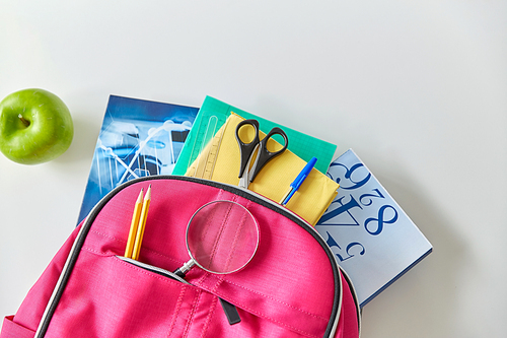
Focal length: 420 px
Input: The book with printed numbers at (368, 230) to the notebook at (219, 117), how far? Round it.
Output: 22 centimetres
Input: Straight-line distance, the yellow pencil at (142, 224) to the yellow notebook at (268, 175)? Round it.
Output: 15 centimetres
